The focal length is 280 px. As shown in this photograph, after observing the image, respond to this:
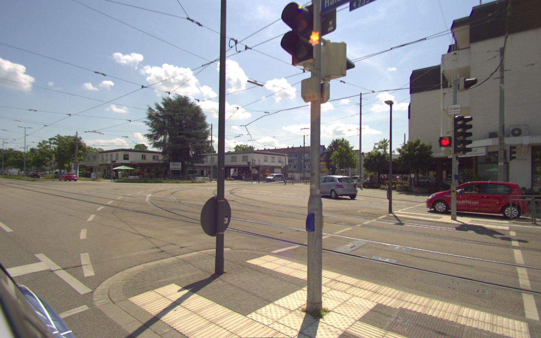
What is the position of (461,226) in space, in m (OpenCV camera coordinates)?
(5.96, 1.72, 8.57)

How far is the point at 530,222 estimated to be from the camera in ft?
30.4

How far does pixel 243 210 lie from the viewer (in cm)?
1184

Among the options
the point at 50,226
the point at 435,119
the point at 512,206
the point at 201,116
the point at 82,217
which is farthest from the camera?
the point at 201,116

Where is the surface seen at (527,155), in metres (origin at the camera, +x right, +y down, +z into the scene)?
(15.45, -0.70, 16.60)

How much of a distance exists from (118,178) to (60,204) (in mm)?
50091

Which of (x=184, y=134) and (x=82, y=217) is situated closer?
(x=82, y=217)

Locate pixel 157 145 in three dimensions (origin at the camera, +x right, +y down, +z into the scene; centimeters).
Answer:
(-2242, -443, 5765)

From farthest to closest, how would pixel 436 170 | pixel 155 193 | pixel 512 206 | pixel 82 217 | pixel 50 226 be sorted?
1. pixel 436 170
2. pixel 155 193
3. pixel 512 206
4. pixel 82 217
5. pixel 50 226

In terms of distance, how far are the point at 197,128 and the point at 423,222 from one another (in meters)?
56.6

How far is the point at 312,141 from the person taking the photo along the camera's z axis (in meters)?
3.01

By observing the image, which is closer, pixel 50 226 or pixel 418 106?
pixel 50 226

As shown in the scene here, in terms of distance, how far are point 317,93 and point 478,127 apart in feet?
99.5

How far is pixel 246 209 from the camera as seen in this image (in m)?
12.2

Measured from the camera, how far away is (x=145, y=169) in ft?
220

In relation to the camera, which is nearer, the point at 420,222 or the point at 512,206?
the point at 420,222

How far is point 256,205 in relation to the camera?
544 inches

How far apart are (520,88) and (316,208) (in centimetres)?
1488

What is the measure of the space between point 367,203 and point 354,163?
93.2ft

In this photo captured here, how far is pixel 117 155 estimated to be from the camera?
66.6 metres

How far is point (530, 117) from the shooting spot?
16.5 metres

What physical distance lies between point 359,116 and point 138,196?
2865 centimetres

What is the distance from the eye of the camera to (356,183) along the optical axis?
18752 millimetres
